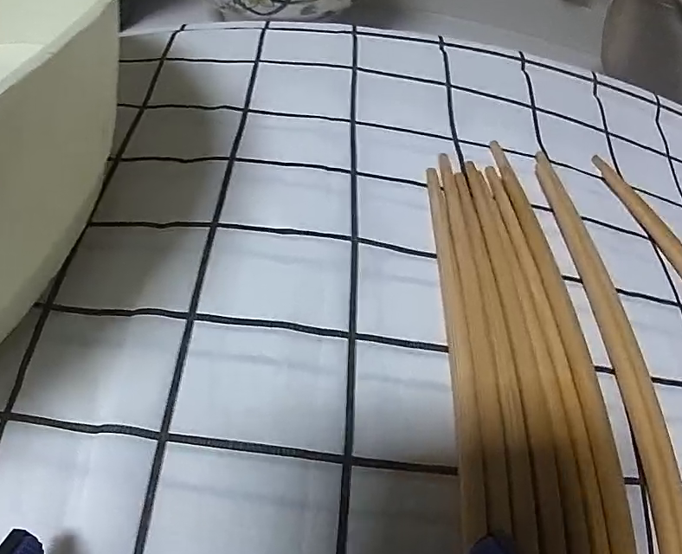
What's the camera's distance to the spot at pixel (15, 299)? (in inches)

4.7

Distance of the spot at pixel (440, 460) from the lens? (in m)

0.132

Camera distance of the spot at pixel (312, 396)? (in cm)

13.8

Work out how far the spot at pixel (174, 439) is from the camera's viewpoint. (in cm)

12.3

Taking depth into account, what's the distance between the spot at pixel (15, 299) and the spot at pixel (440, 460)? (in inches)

4.7

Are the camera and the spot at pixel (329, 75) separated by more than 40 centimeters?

no

